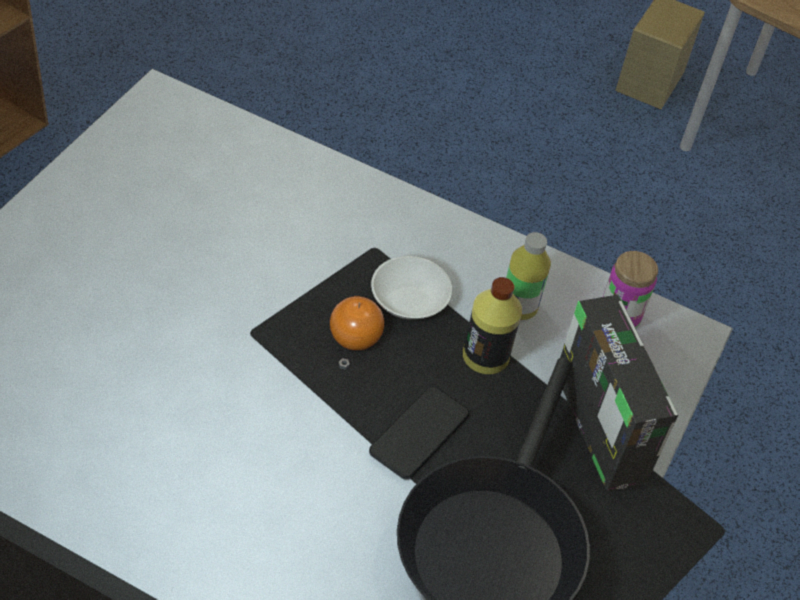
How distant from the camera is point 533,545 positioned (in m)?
1.611

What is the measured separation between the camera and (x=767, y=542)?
243.2cm

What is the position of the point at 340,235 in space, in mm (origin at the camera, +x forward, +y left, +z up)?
(1926, 90, 98)

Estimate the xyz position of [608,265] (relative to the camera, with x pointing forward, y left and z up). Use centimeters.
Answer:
(285.3, -46.8, 7.7)

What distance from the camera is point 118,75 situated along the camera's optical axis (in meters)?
3.098

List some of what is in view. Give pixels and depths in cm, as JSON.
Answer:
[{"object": "box", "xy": [616, 393], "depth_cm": 159.8}, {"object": "bottle", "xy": [530, 273], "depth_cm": 177.6}]

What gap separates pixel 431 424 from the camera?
1.709 metres

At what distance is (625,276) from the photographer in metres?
1.775

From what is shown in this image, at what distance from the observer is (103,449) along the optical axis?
1.646 m

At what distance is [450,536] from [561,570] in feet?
0.475

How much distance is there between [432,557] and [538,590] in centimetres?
13.7

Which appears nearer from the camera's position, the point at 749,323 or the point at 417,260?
the point at 417,260

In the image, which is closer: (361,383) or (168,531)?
(168,531)

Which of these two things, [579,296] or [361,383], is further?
[579,296]

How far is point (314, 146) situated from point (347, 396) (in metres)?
0.493

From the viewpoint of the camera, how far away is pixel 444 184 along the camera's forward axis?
2.967 m

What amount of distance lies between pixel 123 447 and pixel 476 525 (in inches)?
18.40

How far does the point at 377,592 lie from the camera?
1.554m
